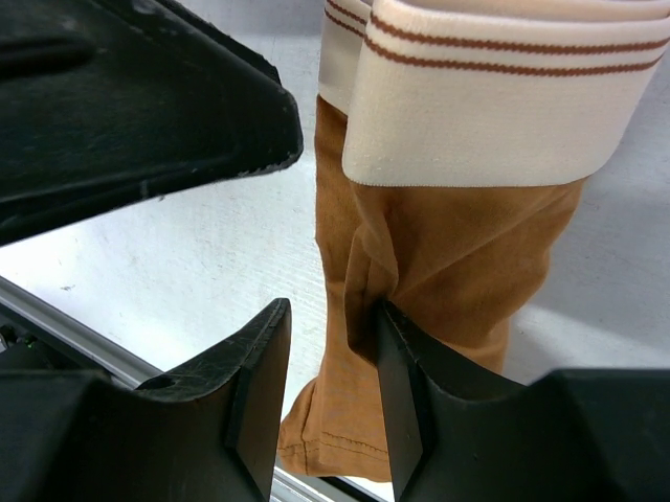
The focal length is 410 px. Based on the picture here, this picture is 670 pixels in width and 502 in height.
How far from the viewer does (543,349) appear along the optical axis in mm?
160

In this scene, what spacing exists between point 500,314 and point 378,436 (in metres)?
0.086

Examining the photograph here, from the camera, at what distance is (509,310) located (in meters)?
0.138

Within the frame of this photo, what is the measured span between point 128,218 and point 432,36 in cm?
24.4

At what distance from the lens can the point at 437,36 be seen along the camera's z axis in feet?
0.219

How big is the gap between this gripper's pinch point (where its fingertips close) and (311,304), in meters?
0.065

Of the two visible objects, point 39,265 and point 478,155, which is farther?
point 39,265

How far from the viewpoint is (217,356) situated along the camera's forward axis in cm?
9.0

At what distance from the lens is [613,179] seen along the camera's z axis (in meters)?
0.124

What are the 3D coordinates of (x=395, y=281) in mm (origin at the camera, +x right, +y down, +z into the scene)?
(20, 10, 133)

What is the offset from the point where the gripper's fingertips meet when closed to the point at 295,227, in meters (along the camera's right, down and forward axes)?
(-0.015, -0.029, 0.046)

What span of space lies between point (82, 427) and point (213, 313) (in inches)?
9.19

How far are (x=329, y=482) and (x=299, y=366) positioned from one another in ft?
0.360

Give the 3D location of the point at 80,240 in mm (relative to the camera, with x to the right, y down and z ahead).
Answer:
(-190, -7, 307)

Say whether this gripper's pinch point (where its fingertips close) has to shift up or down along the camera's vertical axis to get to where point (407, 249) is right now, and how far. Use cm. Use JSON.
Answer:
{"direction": "up", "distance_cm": 1.9}

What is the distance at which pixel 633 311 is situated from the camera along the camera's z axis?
137 millimetres

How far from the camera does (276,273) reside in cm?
21.5

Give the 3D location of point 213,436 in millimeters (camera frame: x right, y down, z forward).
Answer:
(-18, 28, 61)

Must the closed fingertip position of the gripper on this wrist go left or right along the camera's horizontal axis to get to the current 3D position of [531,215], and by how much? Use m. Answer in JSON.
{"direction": "right", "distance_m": 0.061}

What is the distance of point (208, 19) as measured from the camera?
16.8cm

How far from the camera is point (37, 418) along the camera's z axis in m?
0.032

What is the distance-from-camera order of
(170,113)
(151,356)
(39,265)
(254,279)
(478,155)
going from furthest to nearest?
(39,265) > (151,356) > (254,279) > (478,155) > (170,113)

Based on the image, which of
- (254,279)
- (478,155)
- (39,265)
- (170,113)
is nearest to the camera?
(170,113)

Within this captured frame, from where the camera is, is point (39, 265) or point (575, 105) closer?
point (575, 105)

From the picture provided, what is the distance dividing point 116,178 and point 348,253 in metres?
0.085

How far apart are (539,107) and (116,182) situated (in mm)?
78

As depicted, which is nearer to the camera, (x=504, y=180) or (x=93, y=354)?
(x=504, y=180)
